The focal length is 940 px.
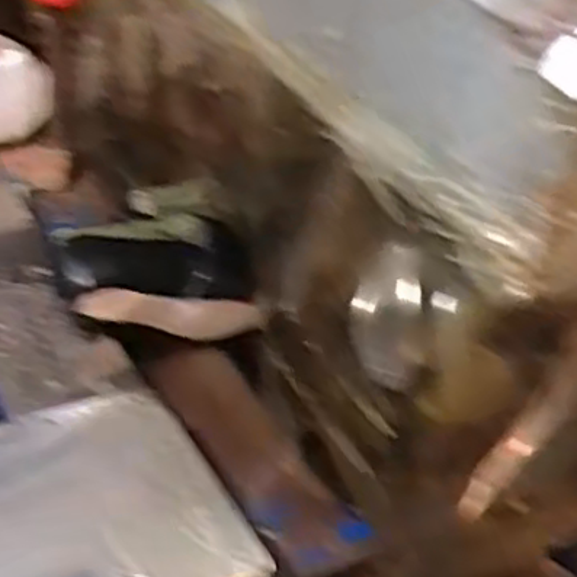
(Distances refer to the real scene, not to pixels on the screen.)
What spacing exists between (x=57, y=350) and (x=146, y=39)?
1.413 feet

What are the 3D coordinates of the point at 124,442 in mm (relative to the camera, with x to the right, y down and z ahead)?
(-140, 132, 789)

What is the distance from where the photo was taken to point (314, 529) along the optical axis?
0.864 meters

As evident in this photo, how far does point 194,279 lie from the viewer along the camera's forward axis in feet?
3.122

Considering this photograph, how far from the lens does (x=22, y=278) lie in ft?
3.183

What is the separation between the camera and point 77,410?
0.816m

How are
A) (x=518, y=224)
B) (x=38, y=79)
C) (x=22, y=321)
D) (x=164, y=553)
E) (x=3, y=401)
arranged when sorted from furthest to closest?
(x=38, y=79) > (x=22, y=321) > (x=3, y=401) > (x=164, y=553) > (x=518, y=224)

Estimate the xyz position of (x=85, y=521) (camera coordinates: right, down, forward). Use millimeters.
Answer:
(-162, 186, 729)

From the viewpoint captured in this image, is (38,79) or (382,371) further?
(38,79)

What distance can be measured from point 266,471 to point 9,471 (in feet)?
0.948

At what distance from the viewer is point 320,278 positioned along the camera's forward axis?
1015 mm

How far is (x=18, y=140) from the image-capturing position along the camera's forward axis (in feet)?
3.844

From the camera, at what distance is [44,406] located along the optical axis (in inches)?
32.26

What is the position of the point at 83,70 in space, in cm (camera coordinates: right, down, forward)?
(-30.1, -31.9, 137.7)

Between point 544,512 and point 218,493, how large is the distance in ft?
1.443

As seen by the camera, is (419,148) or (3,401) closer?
(419,148)

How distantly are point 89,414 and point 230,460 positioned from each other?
19.0 centimetres

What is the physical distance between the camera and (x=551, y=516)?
3.442ft

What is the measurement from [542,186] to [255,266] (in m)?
0.456

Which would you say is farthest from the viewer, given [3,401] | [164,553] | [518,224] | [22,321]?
[22,321]

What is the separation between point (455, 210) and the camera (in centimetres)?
63.9

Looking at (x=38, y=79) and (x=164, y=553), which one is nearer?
(x=164, y=553)

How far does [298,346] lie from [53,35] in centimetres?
62.3
